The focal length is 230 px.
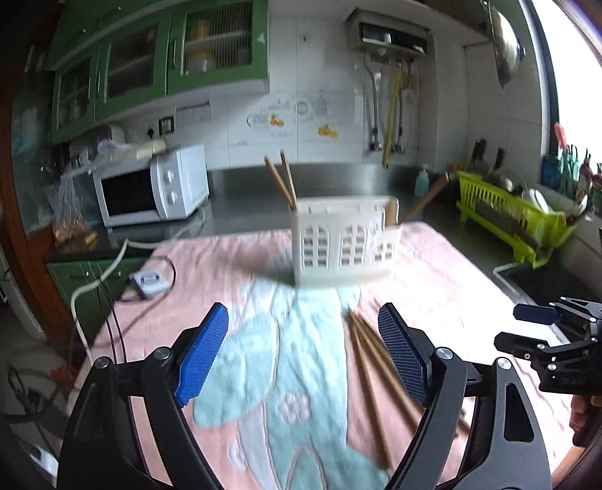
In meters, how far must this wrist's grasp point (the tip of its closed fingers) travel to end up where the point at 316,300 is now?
0.257

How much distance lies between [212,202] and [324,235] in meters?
0.730

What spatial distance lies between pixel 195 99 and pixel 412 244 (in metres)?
1.035

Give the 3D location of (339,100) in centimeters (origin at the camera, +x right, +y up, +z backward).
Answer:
(17.2, 68.3, -95.3)

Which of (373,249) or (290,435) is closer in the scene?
(290,435)

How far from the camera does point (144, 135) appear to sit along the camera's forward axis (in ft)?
2.869

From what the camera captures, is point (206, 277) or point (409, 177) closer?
point (206, 277)

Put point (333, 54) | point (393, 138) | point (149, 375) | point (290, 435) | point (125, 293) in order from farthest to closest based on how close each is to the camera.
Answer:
point (393, 138) → point (333, 54) → point (125, 293) → point (290, 435) → point (149, 375)

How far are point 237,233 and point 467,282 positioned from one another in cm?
59.9

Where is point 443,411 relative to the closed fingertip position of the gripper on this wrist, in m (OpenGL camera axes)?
(0.039, -0.012, 0.087)

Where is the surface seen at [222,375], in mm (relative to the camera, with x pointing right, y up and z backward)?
(-102, -167, -247)

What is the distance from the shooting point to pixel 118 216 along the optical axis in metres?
0.712

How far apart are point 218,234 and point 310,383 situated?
1.675 ft

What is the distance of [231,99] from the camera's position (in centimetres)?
88.9

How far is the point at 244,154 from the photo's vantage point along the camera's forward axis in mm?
1022

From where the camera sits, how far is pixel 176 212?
737 millimetres

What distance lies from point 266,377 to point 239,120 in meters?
1.043

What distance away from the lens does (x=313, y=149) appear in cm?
105.6

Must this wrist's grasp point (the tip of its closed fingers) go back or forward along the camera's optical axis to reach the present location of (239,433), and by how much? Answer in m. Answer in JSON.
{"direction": "forward", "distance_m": 0.049}

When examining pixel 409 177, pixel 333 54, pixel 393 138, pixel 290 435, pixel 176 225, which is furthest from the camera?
pixel 409 177

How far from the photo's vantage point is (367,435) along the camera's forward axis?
17.6cm

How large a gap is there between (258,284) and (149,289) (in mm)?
213

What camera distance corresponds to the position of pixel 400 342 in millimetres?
85

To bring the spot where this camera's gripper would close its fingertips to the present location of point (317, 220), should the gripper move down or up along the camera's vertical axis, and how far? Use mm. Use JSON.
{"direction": "up", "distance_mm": 69}

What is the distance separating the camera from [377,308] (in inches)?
14.03

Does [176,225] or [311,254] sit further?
[176,225]

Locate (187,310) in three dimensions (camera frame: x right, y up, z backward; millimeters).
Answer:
(-198, -113, -348)
